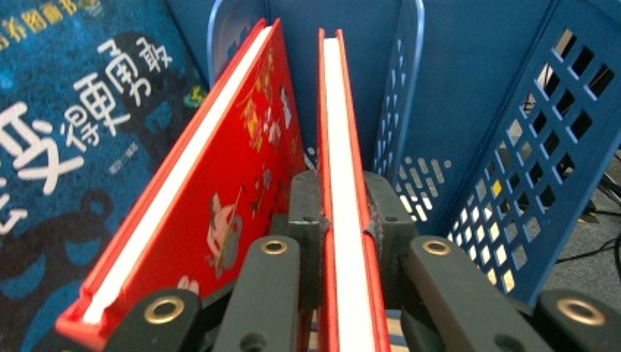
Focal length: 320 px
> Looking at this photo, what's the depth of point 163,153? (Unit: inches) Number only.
7.7
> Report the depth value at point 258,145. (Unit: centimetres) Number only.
15.3
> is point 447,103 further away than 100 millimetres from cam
Yep
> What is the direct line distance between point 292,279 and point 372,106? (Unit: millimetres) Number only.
191
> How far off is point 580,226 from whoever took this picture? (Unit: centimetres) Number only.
110.5
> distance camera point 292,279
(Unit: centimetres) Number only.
6.0
